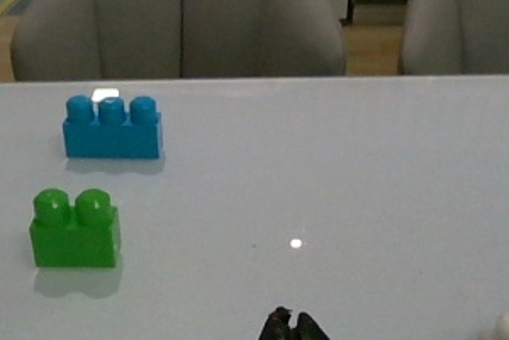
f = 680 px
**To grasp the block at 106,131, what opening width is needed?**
Approx. 6.1 centimetres

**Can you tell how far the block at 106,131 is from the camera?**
Approx. 68.6 centimetres

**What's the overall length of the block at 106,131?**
Approx. 10.1 centimetres

